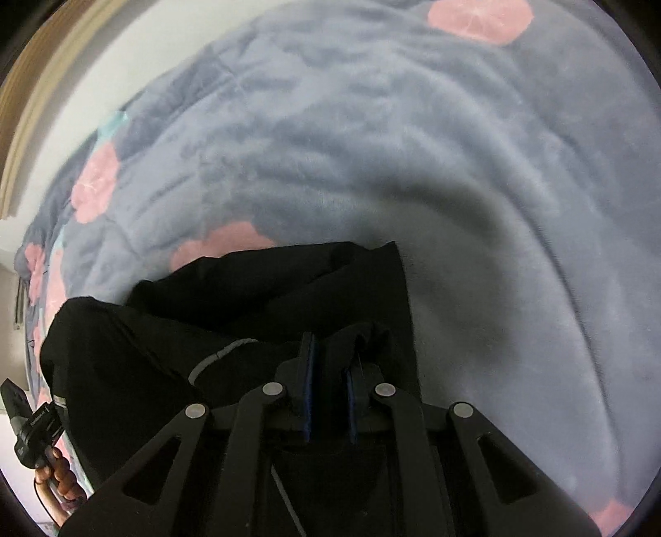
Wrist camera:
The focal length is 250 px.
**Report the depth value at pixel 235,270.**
17 cm

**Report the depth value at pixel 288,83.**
22 cm

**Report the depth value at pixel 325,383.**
9 cm

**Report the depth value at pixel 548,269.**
13 cm

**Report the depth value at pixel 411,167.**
16 cm

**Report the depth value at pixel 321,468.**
12 cm

